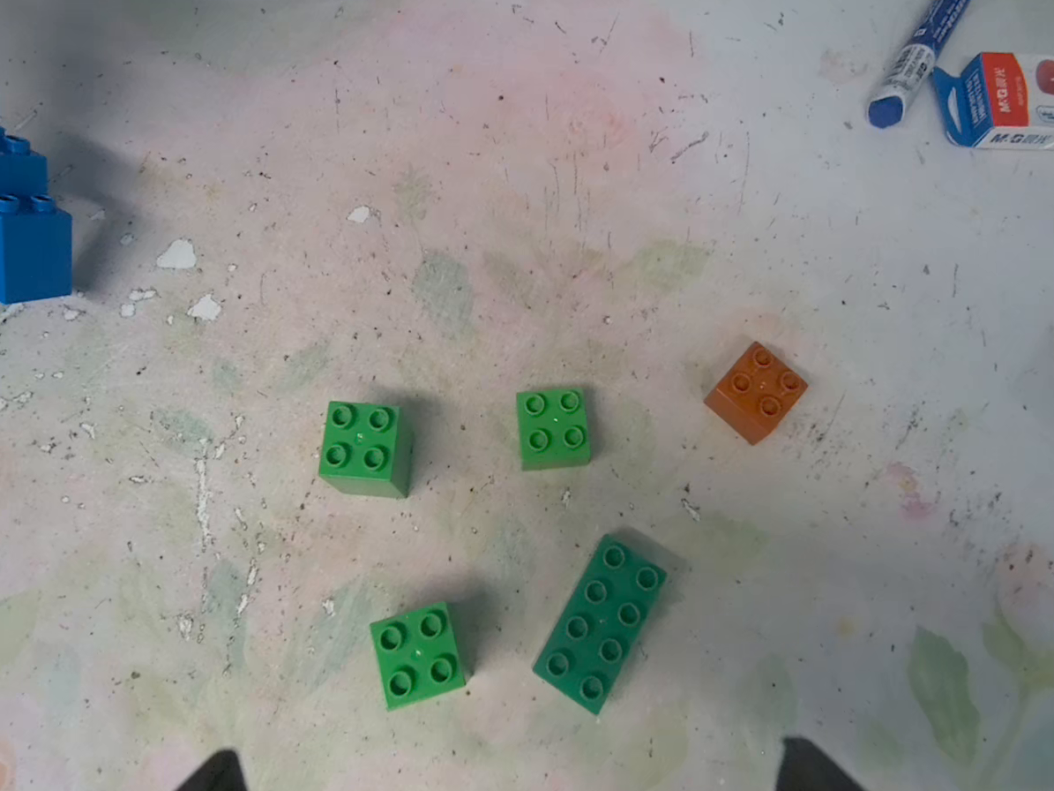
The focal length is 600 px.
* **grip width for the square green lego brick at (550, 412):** 3.2 cm
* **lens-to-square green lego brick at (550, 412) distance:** 27.7 cm
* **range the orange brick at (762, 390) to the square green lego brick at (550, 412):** 9.8 cm
